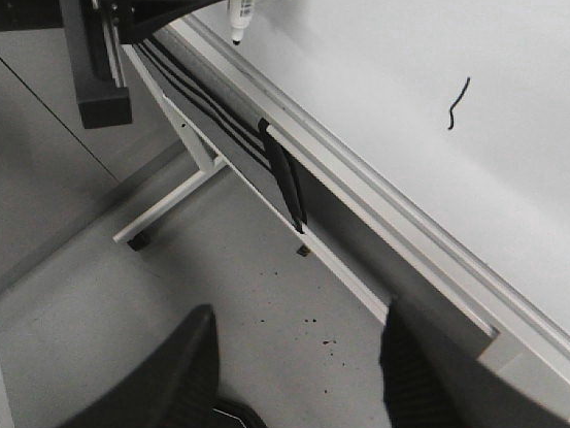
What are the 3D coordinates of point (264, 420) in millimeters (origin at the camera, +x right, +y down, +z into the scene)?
(-44, 451, 1127)

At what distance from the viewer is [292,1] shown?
29.1 cm

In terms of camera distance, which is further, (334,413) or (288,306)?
(288,306)

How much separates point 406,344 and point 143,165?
131.8 cm

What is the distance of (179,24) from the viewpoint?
0.54 metres

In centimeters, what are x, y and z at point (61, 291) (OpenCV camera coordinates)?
(-58.3, 20.1, 135.8)

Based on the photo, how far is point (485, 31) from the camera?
185 millimetres

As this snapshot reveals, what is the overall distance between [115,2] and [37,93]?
877mm

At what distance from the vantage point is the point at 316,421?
1106 millimetres

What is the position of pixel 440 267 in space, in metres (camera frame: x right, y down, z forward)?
(0.118, 0.041, 0.381)

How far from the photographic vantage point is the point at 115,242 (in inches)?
54.77

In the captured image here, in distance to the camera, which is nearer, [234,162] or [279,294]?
[234,162]

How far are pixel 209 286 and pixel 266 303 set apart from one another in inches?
6.18

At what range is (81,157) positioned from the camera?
118.8cm

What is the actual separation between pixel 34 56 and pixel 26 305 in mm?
719

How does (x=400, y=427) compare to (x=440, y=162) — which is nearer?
(x=400, y=427)

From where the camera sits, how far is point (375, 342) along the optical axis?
3.792 ft

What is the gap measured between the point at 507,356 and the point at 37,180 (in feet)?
3.52

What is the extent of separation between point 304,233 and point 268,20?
485 mm

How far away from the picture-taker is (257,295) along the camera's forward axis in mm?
1260

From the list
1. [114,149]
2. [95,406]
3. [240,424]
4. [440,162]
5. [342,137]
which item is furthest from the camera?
[114,149]

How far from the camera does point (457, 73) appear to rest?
0.21 m

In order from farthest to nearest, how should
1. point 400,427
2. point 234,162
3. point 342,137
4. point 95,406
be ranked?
point 234,162 → point 342,137 → point 400,427 → point 95,406
